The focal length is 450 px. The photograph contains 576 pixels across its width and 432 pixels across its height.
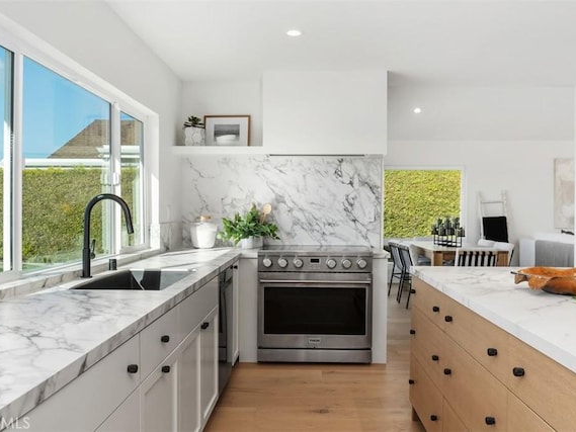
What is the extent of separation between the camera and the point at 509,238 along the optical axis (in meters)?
7.10

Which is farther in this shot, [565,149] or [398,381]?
[565,149]

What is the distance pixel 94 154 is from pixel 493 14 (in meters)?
2.52

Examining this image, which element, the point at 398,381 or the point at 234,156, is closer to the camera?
the point at 398,381

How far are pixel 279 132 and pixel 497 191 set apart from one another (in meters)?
4.88

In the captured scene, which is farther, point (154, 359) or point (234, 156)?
point (234, 156)

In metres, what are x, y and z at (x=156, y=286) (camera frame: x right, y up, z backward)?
(-0.75, -0.40, -2.55)

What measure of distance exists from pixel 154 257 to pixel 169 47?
1506 mm

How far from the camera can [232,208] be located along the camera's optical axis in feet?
13.3

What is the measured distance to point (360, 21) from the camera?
8.94 feet

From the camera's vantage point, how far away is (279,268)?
344 centimetres

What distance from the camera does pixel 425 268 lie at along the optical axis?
2.51 m

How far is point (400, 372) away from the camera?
3322mm

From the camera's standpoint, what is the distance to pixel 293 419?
2.58 m

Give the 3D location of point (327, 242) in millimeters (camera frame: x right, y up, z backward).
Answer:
(353, -235, -3985)

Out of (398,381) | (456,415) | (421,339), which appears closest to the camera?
(456,415)

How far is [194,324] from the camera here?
210 centimetres

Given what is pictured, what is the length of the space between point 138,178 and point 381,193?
2045 millimetres

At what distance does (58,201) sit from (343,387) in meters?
2.14

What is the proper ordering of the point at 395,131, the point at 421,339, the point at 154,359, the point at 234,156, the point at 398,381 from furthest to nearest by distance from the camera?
the point at 395,131 > the point at 234,156 > the point at 398,381 > the point at 421,339 > the point at 154,359

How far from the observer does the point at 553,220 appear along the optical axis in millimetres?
7143

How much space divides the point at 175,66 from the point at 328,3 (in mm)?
1607

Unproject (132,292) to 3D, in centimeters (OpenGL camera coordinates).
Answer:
(-61, -30, -176)
